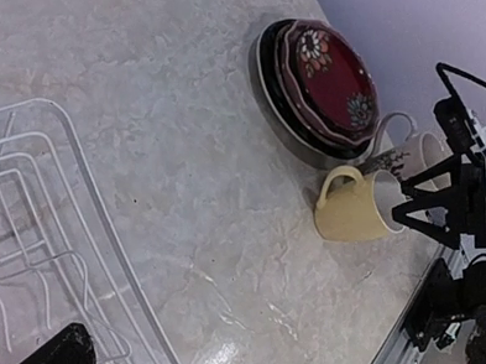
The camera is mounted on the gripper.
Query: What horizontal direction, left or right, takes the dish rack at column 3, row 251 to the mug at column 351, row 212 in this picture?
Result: right
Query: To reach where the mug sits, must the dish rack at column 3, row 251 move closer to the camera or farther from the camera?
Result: farther
